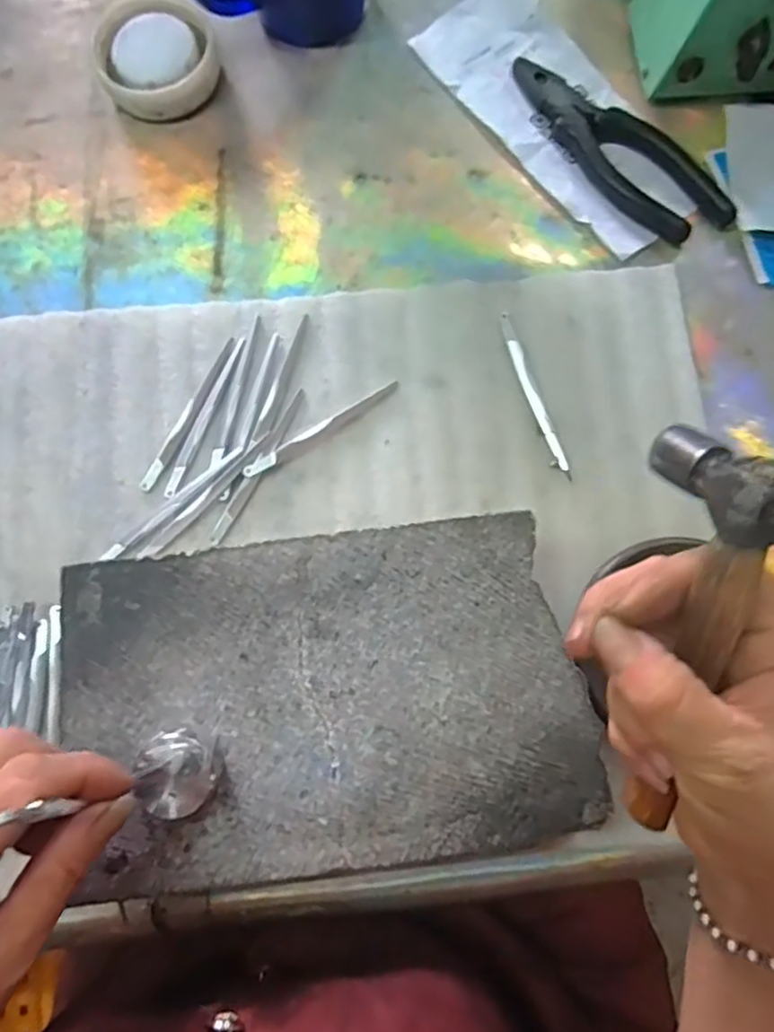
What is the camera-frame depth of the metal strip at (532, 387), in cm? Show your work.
Edge pixels: (501, 314), (566, 476)
Actual size parallel to the image plane ≈ 10.1 cm
Apparent size = sqrt((566 - 501)^2 + (476 - 314)^2) = 175 px
Focal length ≈ 680 px
Depth = focal length * actual size / apparent size = 680 * 10.1 / 175 = 39.2 cm
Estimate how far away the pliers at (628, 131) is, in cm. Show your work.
Edge pixels: (532, 62), (717, 229)
Actual size parallel to the image plane ≈ 15.5 cm
Apparent size = sqrt((717 - 532)^2 + (229 - 62)^2) = 249 px
Depth = focal length * actual size / apparent size = 680 * 15.5 / 249 = 42.3 cm
